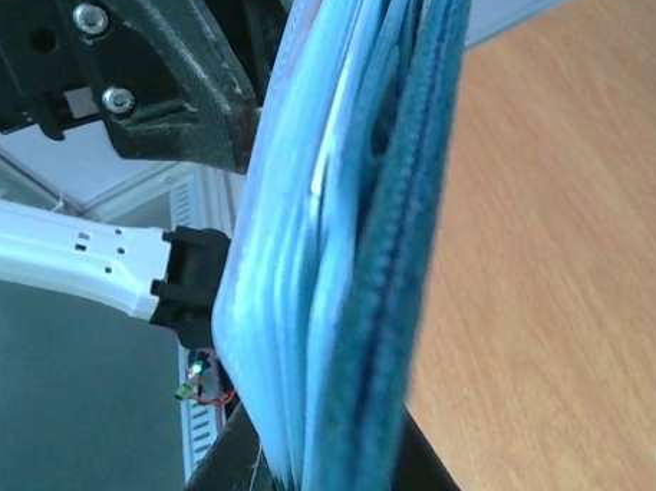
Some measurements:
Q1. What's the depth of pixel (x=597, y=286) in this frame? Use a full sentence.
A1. Along the camera's viewing axis, pixel (x=597, y=286) is 46.1cm out.

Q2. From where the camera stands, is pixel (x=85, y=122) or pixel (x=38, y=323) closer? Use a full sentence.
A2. Weighing pixel (x=85, y=122) against pixel (x=38, y=323) for camera distance, the nearer is pixel (x=85, y=122).

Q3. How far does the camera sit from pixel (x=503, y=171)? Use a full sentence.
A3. The estimated depth of pixel (x=503, y=171) from the camera is 54.9cm.

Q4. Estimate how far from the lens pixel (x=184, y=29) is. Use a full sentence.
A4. The camera sees pixel (x=184, y=29) at a depth of 9.7cm.

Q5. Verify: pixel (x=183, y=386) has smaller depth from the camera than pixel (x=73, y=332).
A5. Yes.

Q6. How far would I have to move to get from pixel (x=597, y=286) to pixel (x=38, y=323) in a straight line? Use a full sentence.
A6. The distance from pixel (x=597, y=286) to pixel (x=38, y=323) is 64.8cm.

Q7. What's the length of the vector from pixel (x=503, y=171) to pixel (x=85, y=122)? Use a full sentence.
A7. Pixel (x=503, y=171) and pixel (x=85, y=122) sit about 45.5cm from each other.

